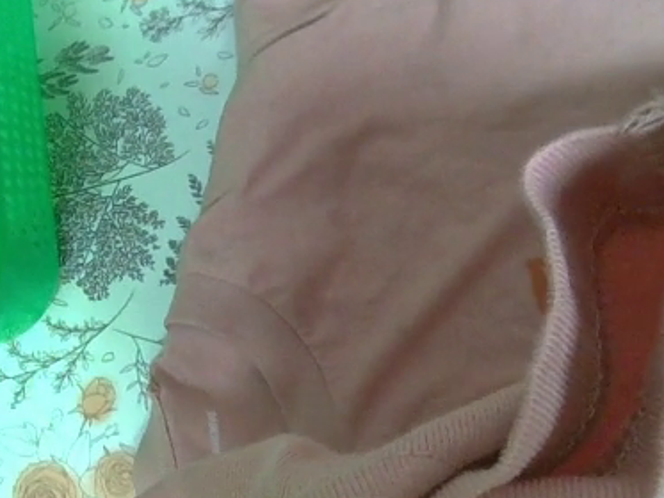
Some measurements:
Determine the distance from the spot at (194, 377) to the spot at (424, 212). (Unit: inches)
Answer: 4.8 inches
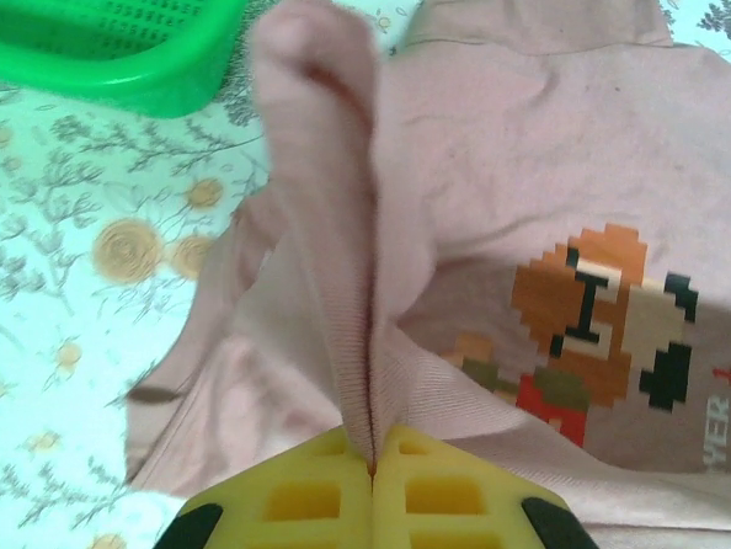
Determine the distance from the spot at (124, 334) to the spot at (435, 15). (Unit: inches)
Answer: 11.0 inches
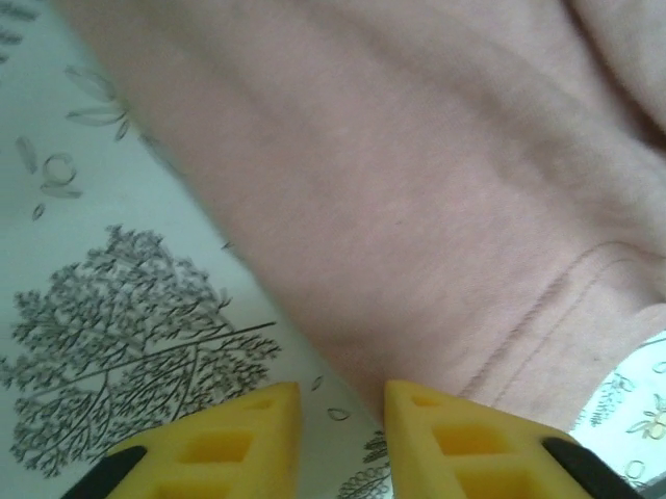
Determine the distance from the spot at (564, 179) to the spot at (571, 274). (Unit: inches)
Answer: 0.9 inches
